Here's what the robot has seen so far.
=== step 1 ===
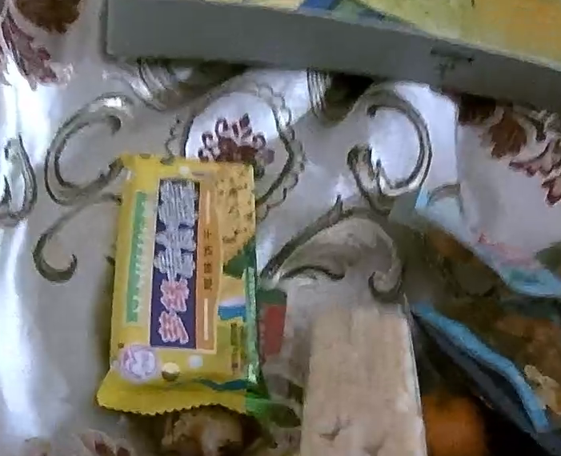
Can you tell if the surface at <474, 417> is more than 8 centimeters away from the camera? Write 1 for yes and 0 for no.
1
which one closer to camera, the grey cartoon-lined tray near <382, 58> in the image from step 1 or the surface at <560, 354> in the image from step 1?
surface at <560, 354> in the image from step 1
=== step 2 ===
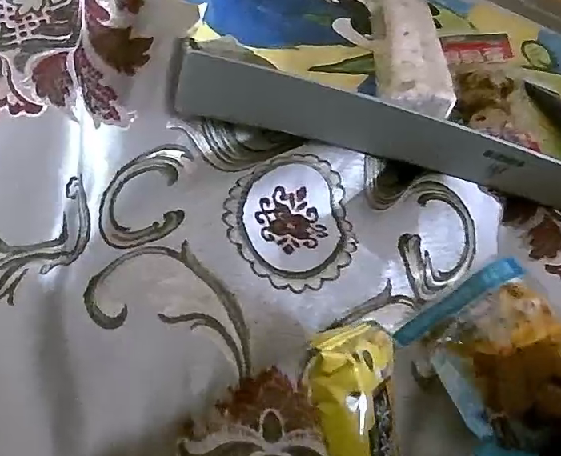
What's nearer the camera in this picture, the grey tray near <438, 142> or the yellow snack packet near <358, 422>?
yellow snack packet
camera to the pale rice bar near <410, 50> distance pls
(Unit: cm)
33.6
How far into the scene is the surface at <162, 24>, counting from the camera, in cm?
32.0
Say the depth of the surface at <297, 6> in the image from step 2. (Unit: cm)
39.4
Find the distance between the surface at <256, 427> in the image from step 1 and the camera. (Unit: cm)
19.0
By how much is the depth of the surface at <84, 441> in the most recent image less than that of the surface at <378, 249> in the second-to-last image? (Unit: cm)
7.6
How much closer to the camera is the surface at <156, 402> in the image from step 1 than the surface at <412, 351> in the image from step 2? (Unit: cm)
7.1
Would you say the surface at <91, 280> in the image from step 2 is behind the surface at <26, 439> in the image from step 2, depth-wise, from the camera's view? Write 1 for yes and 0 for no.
1
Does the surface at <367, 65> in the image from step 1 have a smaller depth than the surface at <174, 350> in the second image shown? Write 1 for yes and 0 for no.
0
